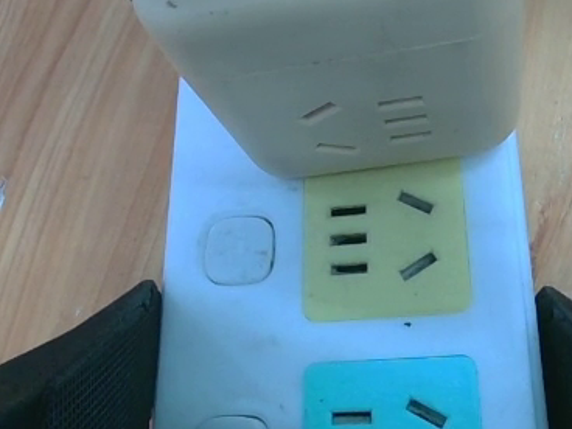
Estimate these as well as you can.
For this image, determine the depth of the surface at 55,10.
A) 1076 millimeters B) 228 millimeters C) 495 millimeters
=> B)
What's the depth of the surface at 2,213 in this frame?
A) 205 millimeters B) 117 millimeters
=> A)
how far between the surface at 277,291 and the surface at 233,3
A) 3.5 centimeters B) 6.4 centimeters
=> B)
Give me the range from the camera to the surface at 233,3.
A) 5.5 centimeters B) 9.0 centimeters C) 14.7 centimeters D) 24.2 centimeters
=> B)
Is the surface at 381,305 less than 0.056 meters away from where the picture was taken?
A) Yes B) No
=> B)
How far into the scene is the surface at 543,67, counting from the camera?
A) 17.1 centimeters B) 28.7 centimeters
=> A)
